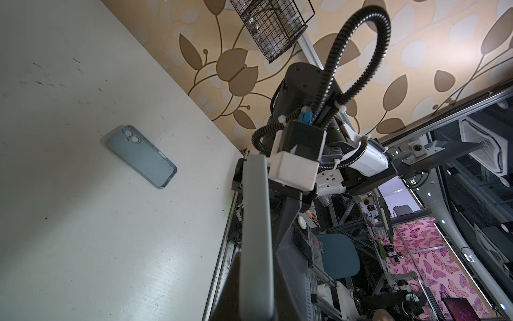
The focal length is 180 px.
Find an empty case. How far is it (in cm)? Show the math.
Pixel: (141, 155)
Opposite edges: (130, 166), (150, 142)
Size in pixels = sqrt((150 - 130)**2 + (166 - 142)**2) = 31 px
Physical size ~ 7.3 cm
Depth = focal length * physical size / size in pixels = 180 * 7.3 / 31 = 42.4 cm
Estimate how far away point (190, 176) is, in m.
0.51
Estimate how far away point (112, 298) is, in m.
0.28
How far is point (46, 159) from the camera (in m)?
0.29
